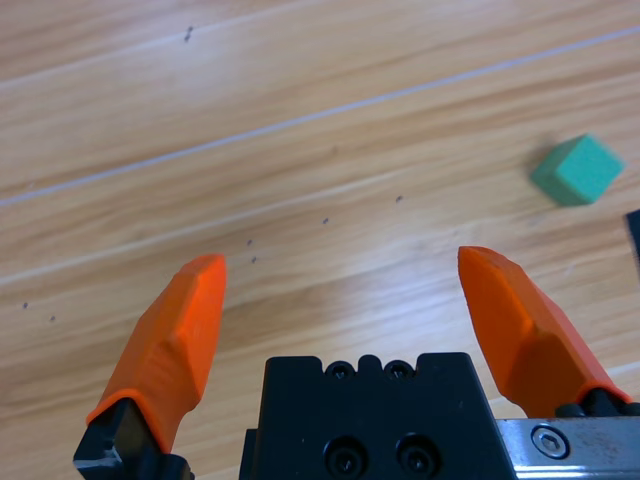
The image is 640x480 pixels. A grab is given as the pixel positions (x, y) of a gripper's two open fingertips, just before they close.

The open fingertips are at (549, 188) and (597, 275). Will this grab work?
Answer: No

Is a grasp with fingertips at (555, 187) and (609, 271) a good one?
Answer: No

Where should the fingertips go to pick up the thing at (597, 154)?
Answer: [[523, 147], [611, 200]]

